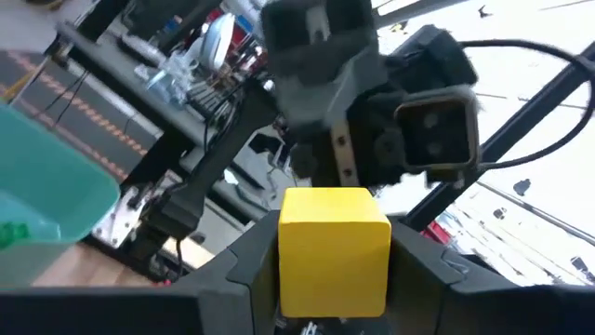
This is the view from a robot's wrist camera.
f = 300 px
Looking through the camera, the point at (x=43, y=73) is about 85.1 centimeters away.
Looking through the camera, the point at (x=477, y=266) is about 6.5 centimeters away.
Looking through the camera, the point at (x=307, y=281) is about 8.0 centimeters away.
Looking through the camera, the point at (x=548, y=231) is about 356.5 centimeters away.
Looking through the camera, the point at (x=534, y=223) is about 372.3 centimeters away.
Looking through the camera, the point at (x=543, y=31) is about 272.7 centimeters away.
